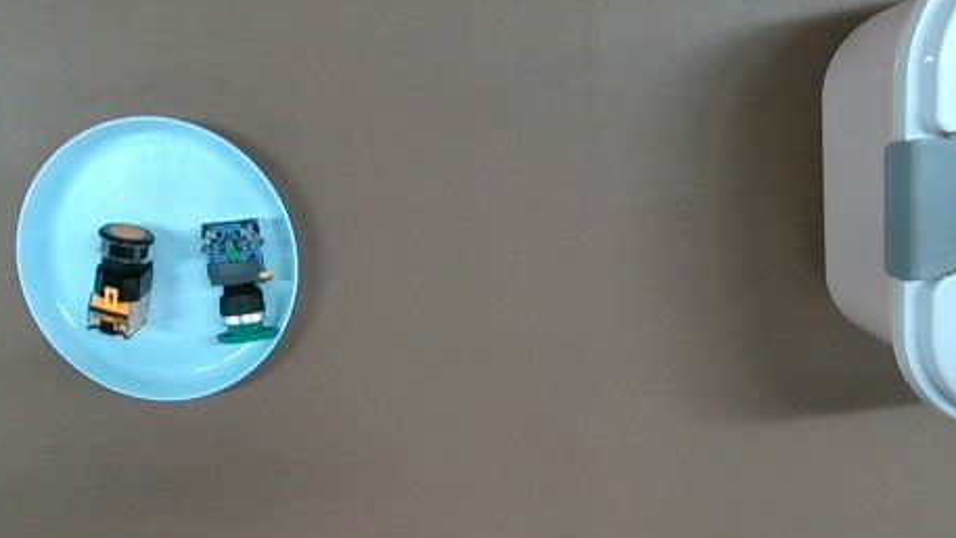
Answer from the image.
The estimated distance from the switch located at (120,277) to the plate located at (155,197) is 61 mm.
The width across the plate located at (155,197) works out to 188 mm.
